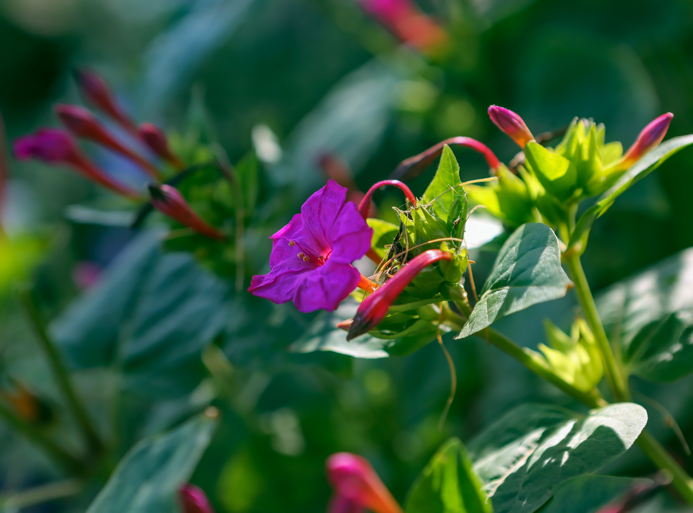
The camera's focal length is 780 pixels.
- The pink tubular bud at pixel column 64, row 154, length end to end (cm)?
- Approx. 4.1 centimeters.
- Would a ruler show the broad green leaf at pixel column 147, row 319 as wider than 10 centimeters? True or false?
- False.
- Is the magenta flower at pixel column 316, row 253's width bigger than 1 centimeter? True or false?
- True.
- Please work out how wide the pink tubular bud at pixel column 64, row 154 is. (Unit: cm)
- Approx. 0.8 centimeters.
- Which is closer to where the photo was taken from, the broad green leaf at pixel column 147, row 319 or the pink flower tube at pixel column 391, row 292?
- The pink flower tube.
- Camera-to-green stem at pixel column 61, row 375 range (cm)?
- Approx. 25.3 centimeters.
